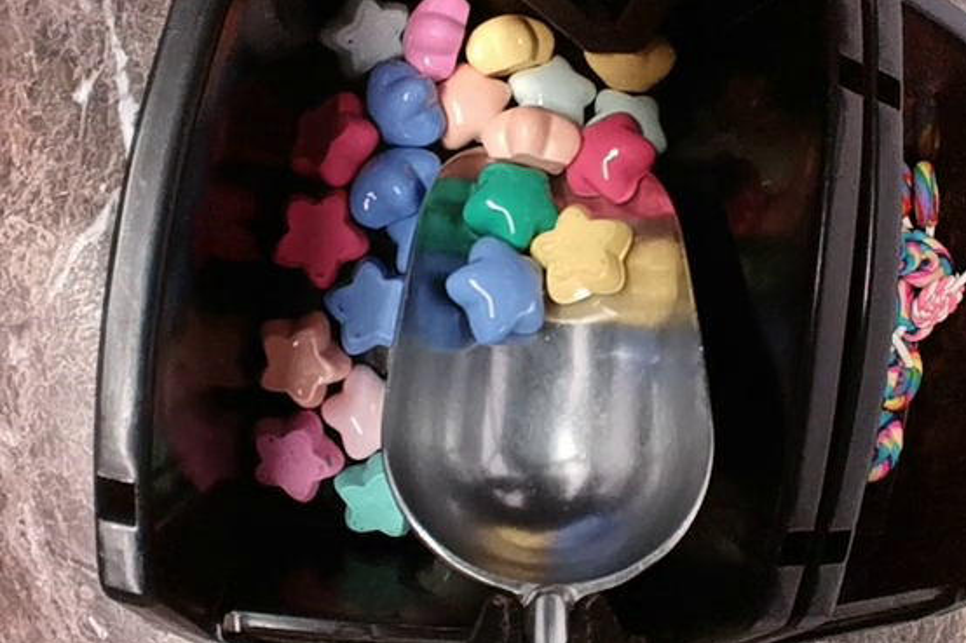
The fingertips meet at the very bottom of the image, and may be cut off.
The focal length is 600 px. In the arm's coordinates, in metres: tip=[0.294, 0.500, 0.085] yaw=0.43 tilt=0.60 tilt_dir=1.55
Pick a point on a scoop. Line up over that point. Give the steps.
Scoop: pixel (544, 438)
Going straight down, the gripper lands at: (472, 522)
Offset right in the image ≈ 0.006 m
Offset up in the image ≈ 0.030 m
Image right, in the arm's axes = (cos(yaw), sin(yaw)) = (cos(0.43), sin(0.43)) = (0.909, 0.417)
Image up, in the arm's axes = (-sin(yaw), cos(yaw)) = (-0.417, 0.909)
Move = offset right · image right + offset up · image up = 0.006 · (0.909, 0.417) + 0.030 · (-0.417, 0.909) = (-0.007, 0.030) m
Goal = tip + move = (0.294, 0.500) + (-0.007, 0.030) = (0.287, 0.530) m
Length of the move = √((-0.007)² + 0.030²) = 0.031 m
Already lined up (within 0.02 m)? 0.031 ≥ 0.02, so no
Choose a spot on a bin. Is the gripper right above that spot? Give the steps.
Bin: pixel (149, 248)
Going straight down, the gripper lands at: (472, 522)
Offset right in the image ≈ -0.060 m
Offset up in the image ≈ 0.059 m
Image right, in the arm's axes = (cos(yaw), sin(yaw)) = (cos(0.43), sin(0.43)) = (0.909, 0.417)
Image up, in the arm's axes = (-sin(yaw), cos(yaw)) = (-0.417, 0.909)
Move = offset right · image right + offset up · image up = -0.060 · (0.909, 0.417) + 0.059 · (-0.417, 0.909) = (-0.079, 0.029) m
Goal = tip + move = (0.294, 0.500) + (-0.079, 0.029) = (0.215, 0.529) m
Length of the move = √((-0.079)² + 0.029²) = 0.084 m
Lined up (within 0.02 m)? 0.084 ≥ 0.02, so no
